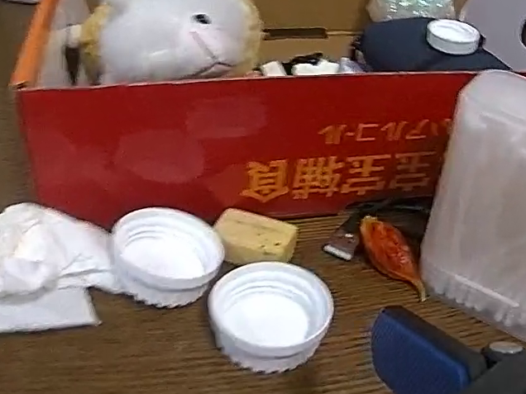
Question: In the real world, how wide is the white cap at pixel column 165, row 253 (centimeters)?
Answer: 4.1 cm

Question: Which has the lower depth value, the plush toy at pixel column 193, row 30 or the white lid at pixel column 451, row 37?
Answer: The plush toy

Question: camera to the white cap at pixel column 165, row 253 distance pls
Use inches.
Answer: 9.0 in

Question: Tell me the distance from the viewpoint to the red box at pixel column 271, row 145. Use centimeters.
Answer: 24.4 cm

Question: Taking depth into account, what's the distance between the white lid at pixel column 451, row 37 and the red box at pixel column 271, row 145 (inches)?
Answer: 6.2 in

